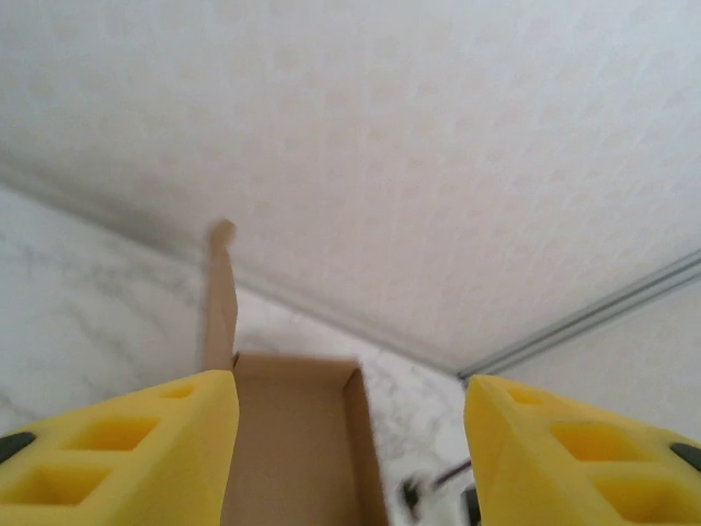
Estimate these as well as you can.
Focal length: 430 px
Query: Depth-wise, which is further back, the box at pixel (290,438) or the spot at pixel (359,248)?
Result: the spot at pixel (359,248)
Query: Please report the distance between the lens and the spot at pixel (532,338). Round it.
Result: approximately 87 centimeters
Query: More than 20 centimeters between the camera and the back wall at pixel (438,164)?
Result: yes
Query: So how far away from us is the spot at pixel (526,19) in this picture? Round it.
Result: approximately 39 centimeters
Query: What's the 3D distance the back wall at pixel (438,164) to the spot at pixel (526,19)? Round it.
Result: approximately 17 centimeters
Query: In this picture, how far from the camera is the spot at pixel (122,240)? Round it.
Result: approximately 53 centimeters
